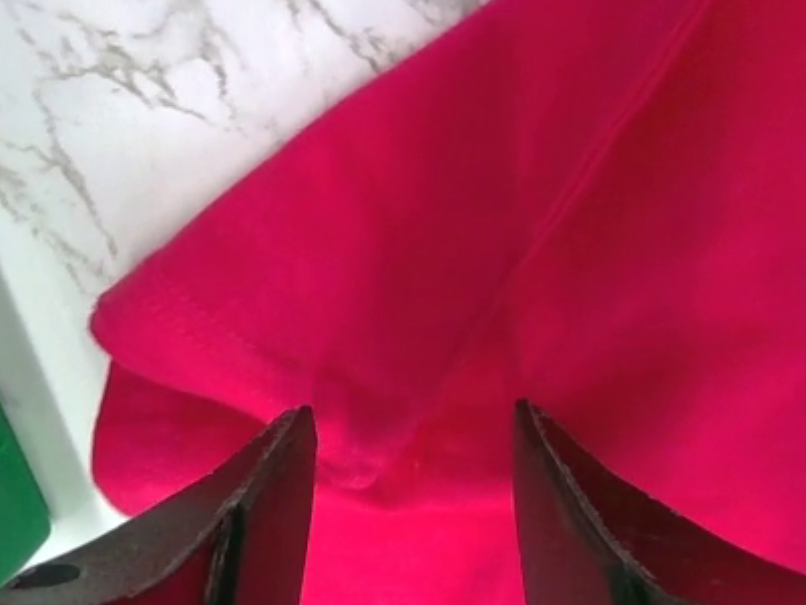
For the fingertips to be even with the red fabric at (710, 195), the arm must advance 0.4 inches.
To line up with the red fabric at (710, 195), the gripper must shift right.
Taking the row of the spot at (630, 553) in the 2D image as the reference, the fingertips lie above it.
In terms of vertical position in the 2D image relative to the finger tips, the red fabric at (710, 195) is further up.
